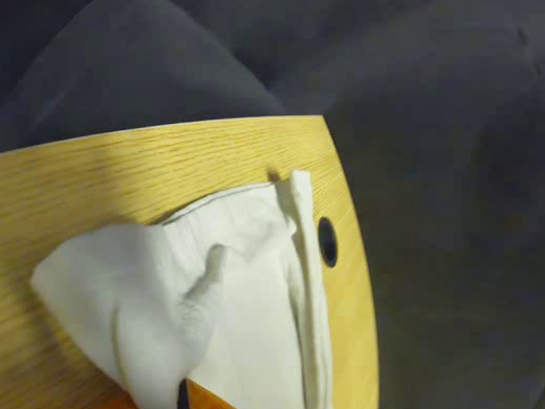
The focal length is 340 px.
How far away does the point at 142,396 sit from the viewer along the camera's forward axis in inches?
3.65

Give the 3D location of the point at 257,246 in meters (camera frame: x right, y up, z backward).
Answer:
(-0.009, -0.029, -0.205)

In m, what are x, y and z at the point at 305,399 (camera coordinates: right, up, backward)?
(0.037, -0.163, -0.217)

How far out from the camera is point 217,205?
0.606ft

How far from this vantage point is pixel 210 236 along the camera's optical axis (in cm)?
17.3

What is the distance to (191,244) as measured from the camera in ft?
0.52

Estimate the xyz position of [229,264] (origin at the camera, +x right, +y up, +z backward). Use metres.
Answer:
(-0.023, -0.036, -0.174)

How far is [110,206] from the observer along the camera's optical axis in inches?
5.36

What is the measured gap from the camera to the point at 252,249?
0.20 meters

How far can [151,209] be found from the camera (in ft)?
0.51

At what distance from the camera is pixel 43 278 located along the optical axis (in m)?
0.09

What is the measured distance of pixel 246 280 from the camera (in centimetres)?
18.7
